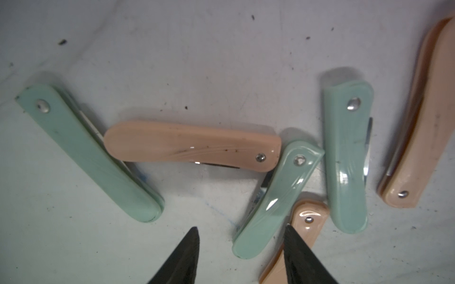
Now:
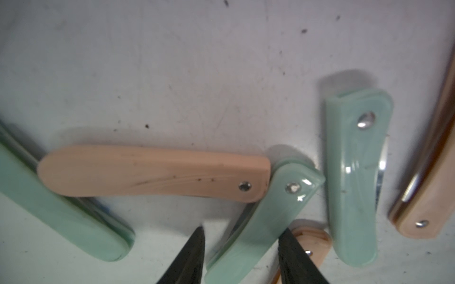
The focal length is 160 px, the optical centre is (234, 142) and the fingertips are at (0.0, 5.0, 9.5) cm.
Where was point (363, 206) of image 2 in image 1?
[354, 176]
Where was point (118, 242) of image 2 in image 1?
[153, 204]
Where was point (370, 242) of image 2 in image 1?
[361, 209]
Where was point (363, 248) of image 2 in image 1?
[356, 216]
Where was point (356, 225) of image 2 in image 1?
[349, 194]
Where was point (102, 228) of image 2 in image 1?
[142, 192]
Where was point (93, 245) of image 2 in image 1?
[133, 206]
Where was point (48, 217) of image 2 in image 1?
[101, 180]
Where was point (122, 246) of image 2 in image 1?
[156, 208]
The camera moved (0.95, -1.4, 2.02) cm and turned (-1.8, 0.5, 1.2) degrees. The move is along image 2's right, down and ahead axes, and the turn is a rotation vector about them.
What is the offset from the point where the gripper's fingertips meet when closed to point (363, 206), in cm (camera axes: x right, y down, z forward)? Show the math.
Same point in image 1: (354, 176)
Lens distortion: small
Without the rotation = (354, 176) rotated by (1.8, -0.5, -1.2) degrees = (352, 168)
Disparity in y = 168 - 206 = -38 px
Pixels from centre = 168 - 142 = 26 px
Depth = (focal length * move down - pixels from centre * move ahead) / disparity = (160 * (-1.4) - 26 * 2.02) / (-38) = (-224 - 52.52) / (-38) = -276.52 / (-38) = 7.3 cm
Right of the camera ~ 5.8 cm
Down from the camera ~ 2.7 cm
Offset = (right, down, depth) - fingertips = (5.8, 2.7, 7.3) - (0.0, 5.0, 9.5) = (5.8, -2.3, -2.2) cm
Between the fingers? no
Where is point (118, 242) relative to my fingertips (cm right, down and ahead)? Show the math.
Same point in image 1: (153, 204)
Lens distortion: small
Without the rotation = (153, 204) rotated by (1.8, -0.5, -1.2) degrees = (153, 200)
Disparity in y = 200 - 242 = -42 px
Pixels from centre = 200 - 142 = 58 px
Depth = (focal length * move down - pixels from centre * move ahead) / disparity = (160 * (-1.4) - 58 * 2.02) / (-42) = (-224 - 117.16) / (-42) = -341.16 / (-42) = 8.1 cm
Right of the camera ~ -5.9 cm
Down from the camera ~ 4.8 cm
Offset = (right, down, depth) - fingertips = (-5.9, 4.8, 8.1) - (0.0, 5.0, 9.5) = (-5.9, -0.2, -1.4) cm
Between the fingers? no
